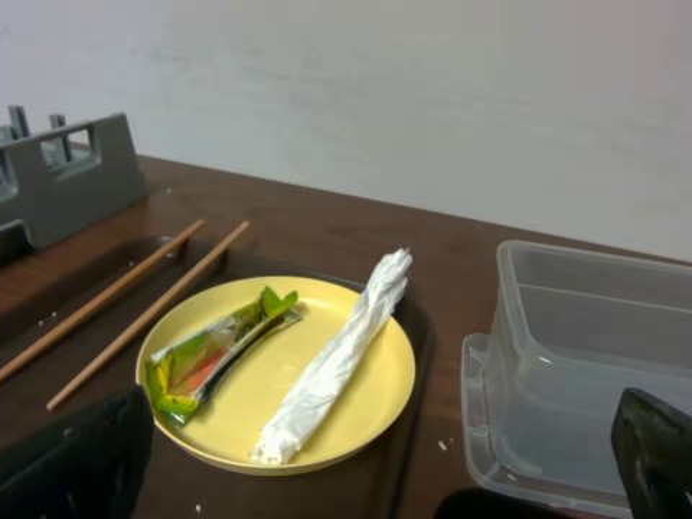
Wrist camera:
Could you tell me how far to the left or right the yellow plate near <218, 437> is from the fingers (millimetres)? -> 95 millimetres to the left
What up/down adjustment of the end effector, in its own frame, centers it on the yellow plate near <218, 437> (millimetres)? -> 142 millimetres down
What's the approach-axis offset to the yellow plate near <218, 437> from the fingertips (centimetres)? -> approximately 13.6 centimetres
